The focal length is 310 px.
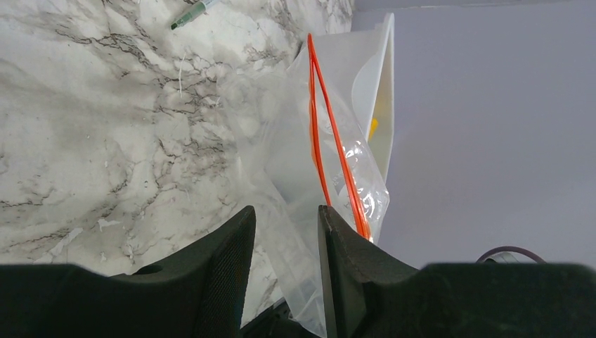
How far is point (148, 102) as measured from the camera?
0.244 meters

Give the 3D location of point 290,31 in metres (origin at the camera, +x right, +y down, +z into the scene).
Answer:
(-0.016, -0.220, 0.472)

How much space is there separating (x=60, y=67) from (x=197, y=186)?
16.0 centimetres

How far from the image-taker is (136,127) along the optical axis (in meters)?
0.236

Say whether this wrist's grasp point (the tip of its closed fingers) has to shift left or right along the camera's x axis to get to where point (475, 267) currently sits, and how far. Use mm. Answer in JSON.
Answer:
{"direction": "right", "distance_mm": 27}

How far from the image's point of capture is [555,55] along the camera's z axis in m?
0.702

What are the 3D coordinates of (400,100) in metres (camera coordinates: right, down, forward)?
(0.267, -0.194, 0.813)

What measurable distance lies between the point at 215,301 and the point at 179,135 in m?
0.232

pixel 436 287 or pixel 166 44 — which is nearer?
pixel 436 287

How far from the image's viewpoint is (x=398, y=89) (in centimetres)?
81.6

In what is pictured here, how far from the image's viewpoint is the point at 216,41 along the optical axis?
0.311 m

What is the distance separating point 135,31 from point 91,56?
4.2 centimetres

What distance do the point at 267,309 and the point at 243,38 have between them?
0.441 meters

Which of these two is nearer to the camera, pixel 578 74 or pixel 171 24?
pixel 171 24

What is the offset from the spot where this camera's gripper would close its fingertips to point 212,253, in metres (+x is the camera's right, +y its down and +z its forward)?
(-0.018, 0.004, -0.063)

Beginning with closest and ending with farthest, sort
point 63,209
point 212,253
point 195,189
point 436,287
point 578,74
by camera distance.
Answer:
point 436,287
point 212,253
point 63,209
point 195,189
point 578,74

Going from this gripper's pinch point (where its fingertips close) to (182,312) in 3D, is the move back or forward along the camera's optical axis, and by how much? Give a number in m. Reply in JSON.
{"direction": "back", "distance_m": 0.091}

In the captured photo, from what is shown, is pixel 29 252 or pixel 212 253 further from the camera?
pixel 29 252

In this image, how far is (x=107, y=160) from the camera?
8.57 inches

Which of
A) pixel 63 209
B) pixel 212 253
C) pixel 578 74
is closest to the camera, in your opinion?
pixel 212 253

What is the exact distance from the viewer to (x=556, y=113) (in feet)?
2.280

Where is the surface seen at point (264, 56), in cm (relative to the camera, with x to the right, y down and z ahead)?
(-4.8, -15.6, 40.7)

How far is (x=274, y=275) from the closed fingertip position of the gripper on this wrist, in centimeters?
43.3

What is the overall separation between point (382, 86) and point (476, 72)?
12.68 inches

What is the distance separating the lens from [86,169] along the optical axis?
8.04 inches

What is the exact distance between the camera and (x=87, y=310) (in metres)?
0.037
